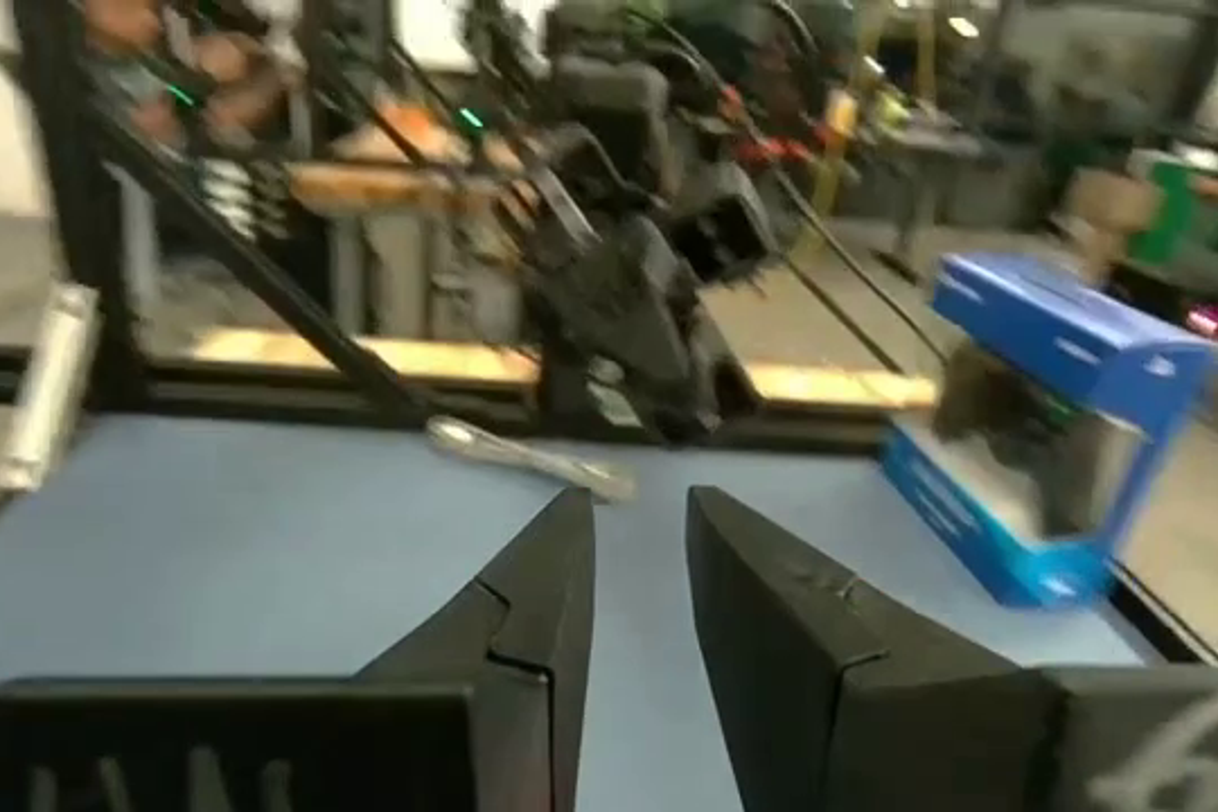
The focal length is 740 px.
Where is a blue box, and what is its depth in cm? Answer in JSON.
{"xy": [1115, 364], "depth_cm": 39.1}
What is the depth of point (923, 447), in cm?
55.2
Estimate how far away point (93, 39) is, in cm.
48.4
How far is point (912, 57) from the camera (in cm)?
397.7
